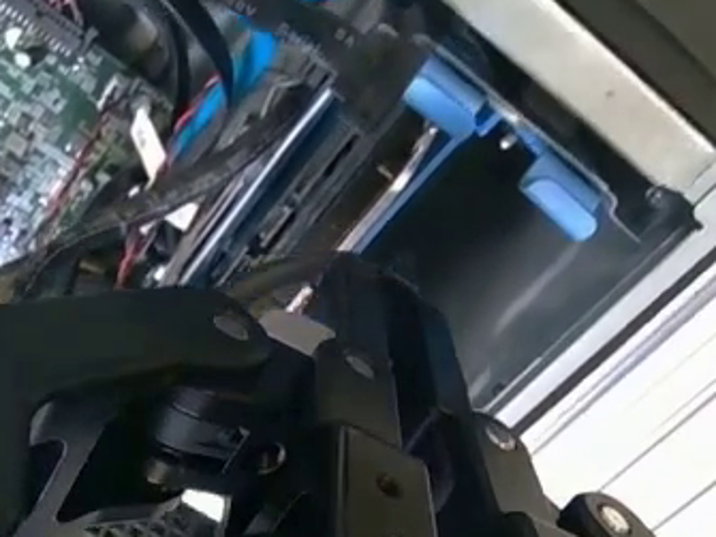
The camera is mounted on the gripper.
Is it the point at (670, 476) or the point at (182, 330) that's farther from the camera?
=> the point at (670, 476)
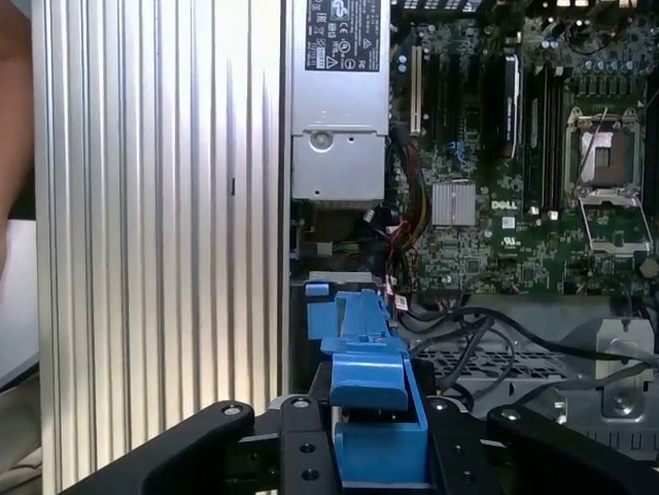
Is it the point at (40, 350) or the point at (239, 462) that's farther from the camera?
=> the point at (40, 350)
